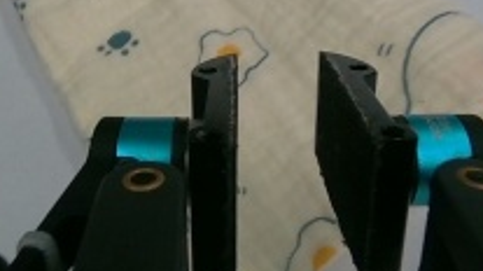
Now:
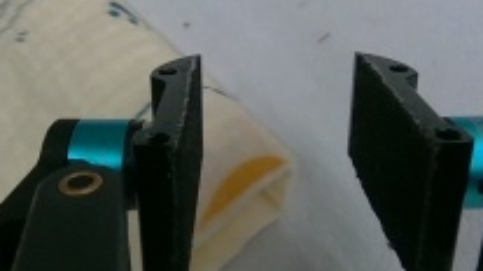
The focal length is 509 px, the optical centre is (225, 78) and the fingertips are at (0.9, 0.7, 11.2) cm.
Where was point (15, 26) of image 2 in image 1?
out of view
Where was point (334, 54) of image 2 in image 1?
out of view
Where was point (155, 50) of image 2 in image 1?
out of view
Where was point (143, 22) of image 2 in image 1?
out of view
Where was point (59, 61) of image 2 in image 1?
out of view
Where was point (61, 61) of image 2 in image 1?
out of view
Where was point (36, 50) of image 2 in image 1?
out of view
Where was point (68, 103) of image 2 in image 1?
[361, 14]
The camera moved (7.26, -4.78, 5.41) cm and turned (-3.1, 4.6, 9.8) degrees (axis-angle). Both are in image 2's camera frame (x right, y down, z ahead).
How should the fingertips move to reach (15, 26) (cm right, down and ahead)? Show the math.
Match in image 1: out of view, so can't triangulate
Estimated depth ≈ 16.7 cm
Right of the camera = (x - centre x) · depth / focal length = (15 - 225) · 16.7 / 509 = -6.9 cm
Down from the camera = (y - centre y) · depth / focal length = (26 - 78) · 16.7 / 509 = -1.7 cm
Offset = (right, down, depth) - fingertips = (-6.9, -1.7, 16.7) - (0.9, 0.7, 11.2) = (-7.8, -2.4, 5.5) cm
Between the fingers? no
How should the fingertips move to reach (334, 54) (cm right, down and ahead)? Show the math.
Match in image 1: out of view, so can't triangulate
Estimated depth ≈ 14.9 cm
Right of the camera = (x - centre x) · depth / focal length = (334 - 225) · 14.9 / 509 = 3.2 cm
Down from the camera = (y - centre y) · depth / focal length = (54 - 78) · 14.9 / 509 = -0.7 cm
Offset = (right, down, depth) - fingertips = (3.2, -0.7, 14.9) - (0.9, 0.7, 11.2) = (2.3, -1.4, 3.7) cm
Between the fingers? no
